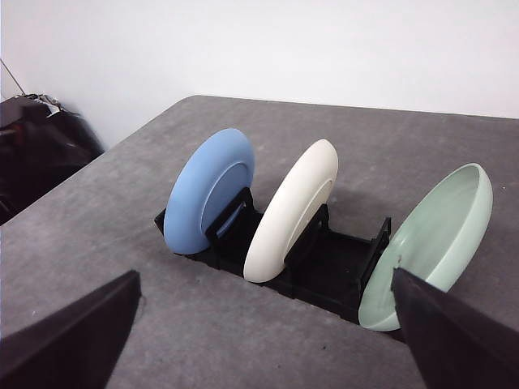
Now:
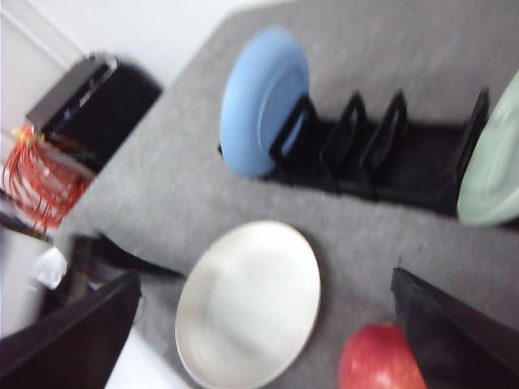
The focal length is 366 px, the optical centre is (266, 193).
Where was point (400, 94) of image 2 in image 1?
[324, 207]
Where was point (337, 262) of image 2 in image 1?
[249, 350]
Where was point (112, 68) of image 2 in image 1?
[53, 110]
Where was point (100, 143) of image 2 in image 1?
[14, 183]
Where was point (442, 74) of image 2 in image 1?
[358, 196]
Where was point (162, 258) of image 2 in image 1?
hidden
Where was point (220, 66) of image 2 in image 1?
[169, 141]
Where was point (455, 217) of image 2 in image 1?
[356, 321]
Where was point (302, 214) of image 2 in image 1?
[224, 298]
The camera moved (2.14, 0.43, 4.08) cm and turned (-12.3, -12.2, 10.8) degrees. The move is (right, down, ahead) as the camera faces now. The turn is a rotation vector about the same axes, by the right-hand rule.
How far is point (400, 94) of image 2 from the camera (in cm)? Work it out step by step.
Same point in image 1: (324, 207)
Lens distortion: small
Without the rotation = (324, 207) rotated by (12.3, 12.2, -10.8) degrees = (404, 106)
Shift in y = 106 - 94 = 12 px
Pixels from centre = 106 - 193 = -87 px
Depth = (focal length · move down - pixels from centre · move ahead) / shift = (366 · 0.43 - (-87) · 4.08) / 12 = (157.38 - (-354.96)) / 12 = 512.34 / 12 = 42.7 cm
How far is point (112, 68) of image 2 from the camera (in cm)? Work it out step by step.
Same point in image 1: (53, 110)
Lens distortion: small
Without the rotation = (53, 110) rotated by (12.3, 12.2, -10.8) degrees = (120, 69)
Shift in x = 120 - 112 = 8 px, too small to triangulate
Depth by eye ≈ 167.6 cm
